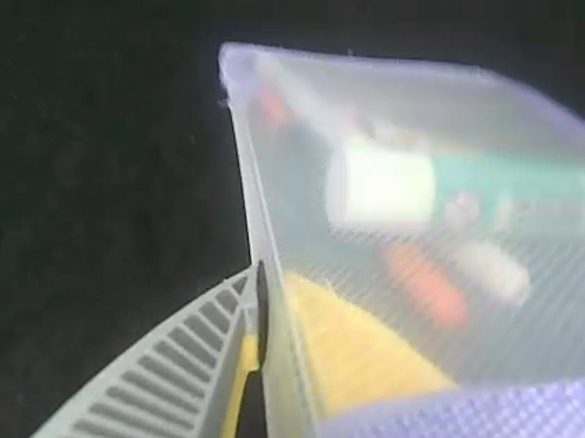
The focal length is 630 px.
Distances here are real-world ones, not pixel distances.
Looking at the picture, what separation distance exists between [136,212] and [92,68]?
5.5cm

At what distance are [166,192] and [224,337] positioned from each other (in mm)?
136

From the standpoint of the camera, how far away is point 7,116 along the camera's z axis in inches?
9.20

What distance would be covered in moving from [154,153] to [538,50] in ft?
0.506

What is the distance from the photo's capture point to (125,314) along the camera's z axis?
257mm

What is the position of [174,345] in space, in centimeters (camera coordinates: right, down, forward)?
(-2.1, 2.2, 11.5)

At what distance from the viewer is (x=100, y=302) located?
0.837 feet

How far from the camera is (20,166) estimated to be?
0.783 ft

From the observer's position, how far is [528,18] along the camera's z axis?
0.238m

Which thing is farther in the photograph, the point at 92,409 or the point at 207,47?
the point at 207,47

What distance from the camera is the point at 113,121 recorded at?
0.776 ft

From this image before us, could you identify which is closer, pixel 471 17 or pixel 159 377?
pixel 159 377

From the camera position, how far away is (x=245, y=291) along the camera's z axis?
5.36 inches

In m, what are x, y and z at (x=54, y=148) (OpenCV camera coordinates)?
(-0.087, -0.026, 0.238)

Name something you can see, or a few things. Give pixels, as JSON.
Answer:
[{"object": "green-and-white tube", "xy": [475, 189]}, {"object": "pouch", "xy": [489, 269]}, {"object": "purple band", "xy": [531, 415]}]

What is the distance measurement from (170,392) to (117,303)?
16.1cm

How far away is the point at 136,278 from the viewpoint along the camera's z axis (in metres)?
0.254
